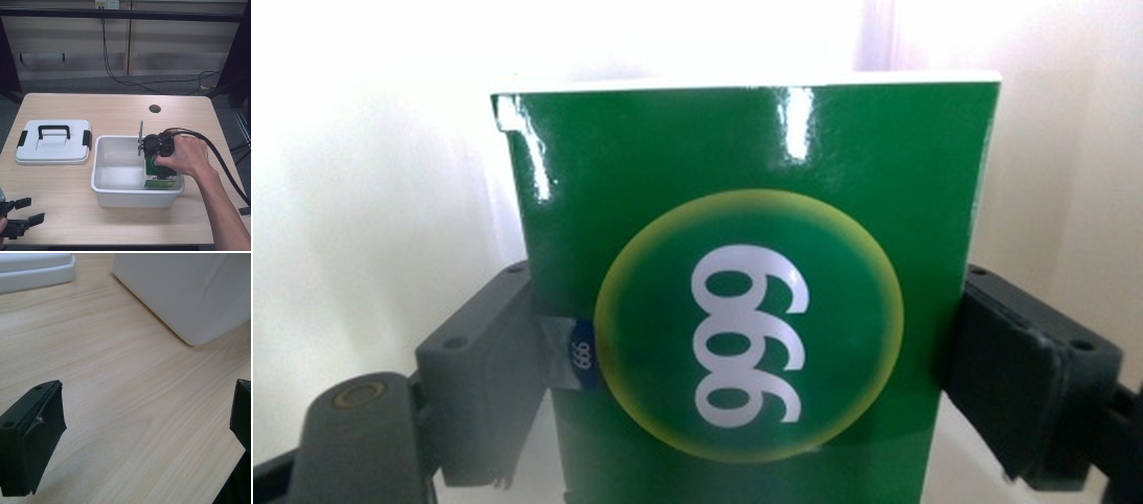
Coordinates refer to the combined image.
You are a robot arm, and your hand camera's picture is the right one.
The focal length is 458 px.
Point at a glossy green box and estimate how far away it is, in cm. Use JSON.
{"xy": [747, 304], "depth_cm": 7.6}
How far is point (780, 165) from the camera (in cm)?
7.0
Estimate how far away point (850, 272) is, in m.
0.07
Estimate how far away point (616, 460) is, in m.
0.09
